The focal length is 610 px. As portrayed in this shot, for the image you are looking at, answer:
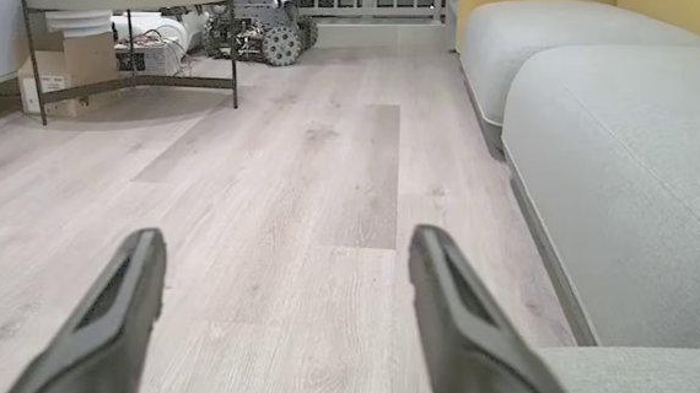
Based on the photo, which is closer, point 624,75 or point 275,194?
point 624,75

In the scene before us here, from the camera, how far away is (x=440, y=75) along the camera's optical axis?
2.838m

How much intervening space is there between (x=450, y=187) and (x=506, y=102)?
0.259 m

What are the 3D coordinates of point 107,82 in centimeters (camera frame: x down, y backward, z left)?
(-43.1, -224.5, 92.4)

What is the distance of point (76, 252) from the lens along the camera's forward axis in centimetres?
126.3

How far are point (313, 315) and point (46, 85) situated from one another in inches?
62.59

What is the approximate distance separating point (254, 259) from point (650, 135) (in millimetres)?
737

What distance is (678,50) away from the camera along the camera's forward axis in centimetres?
140.2

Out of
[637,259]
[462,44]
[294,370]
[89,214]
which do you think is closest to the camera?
[637,259]

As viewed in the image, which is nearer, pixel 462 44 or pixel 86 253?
pixel 86 253

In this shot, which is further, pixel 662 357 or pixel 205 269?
pixel 205 269

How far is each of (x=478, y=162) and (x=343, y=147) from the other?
0.397 m

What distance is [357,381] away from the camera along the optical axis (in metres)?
0.925

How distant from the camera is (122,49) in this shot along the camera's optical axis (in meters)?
2.549

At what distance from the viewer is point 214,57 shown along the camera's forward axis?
329.7cm

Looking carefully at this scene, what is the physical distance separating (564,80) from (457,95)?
4.210 ft

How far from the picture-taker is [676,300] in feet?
2.160

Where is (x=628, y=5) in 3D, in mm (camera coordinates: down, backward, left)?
(-731, -2415, -1057)

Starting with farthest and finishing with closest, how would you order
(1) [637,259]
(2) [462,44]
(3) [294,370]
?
(2) [462,44]
(3) [294,370]
(1) [637,259]

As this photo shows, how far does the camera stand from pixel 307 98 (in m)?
2.455

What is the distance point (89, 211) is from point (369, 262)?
27.58 inches

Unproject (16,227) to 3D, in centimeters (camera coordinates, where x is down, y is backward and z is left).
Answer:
(7.6, -136.0, 77.0)

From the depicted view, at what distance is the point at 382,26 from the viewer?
12.296 ft
